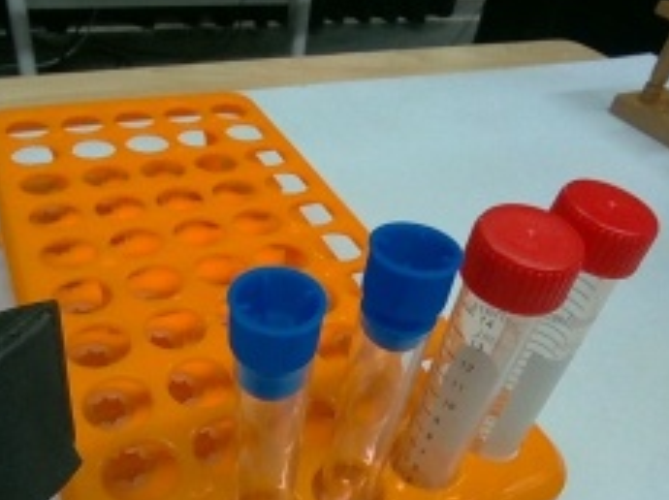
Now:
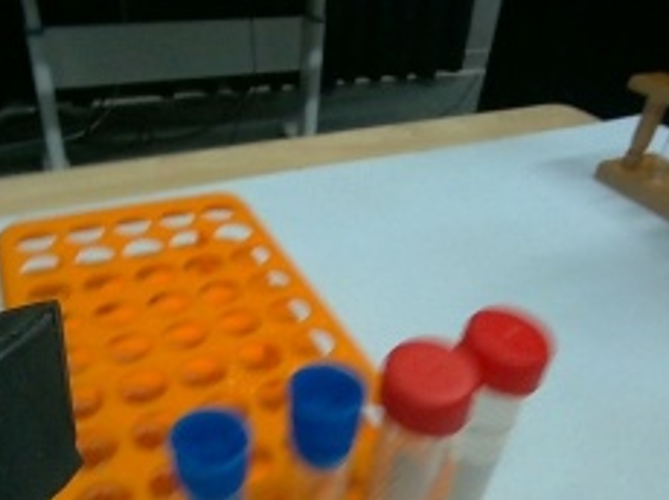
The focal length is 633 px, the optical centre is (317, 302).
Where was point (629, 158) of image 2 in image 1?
[648, 90]
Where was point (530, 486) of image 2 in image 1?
[559, 410]
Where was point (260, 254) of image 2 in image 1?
[275, 157]
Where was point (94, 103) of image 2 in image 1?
[69, 29]
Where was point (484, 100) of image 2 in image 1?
[482, 38]
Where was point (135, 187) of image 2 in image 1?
[126, 96]
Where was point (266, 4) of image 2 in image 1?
out of view
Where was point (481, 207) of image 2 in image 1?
[495, 133]
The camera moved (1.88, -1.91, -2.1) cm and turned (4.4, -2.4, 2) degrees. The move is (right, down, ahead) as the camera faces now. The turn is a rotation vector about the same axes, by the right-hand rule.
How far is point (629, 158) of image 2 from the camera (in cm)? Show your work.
In image 1: (648, 90)
Lens distortion: small
With the camera's turn undone = (648, 90) rotated by (-4.4, 2.4, -2) degrees = (667, 127)
Disparity in x = 667 - 629 = 38 px
Pixels from centre = 667 - 317 = 350 px
Depth = (focal length * move right - pixels from centre * move ahead) / disparity = (633 * 1.88 - 350 * (-2.1)) / 38 = (1190.04 - (-735)) / 38 = 1925.04 / 38 = 50.7 cm
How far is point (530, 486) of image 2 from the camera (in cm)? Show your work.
In image 1: (559, 410)
Lens distortion: small
With the camera's turn undone = (559, 410) rotated by (-4.4, 2.4, -2) degrees = (599, 454)
Disparity in x = 599 - 530 = 69 px
Pixels from centre = 599 - 317 = 282 px
Depth = (focal length * move right - pixels from centre * move ahead) / disparity = (633 * 1.88 - 282 * (-2.1)) / 69 = (1190.04 - (-592.2)) / 69 = 1782.24 / 69 = 25.8 cm
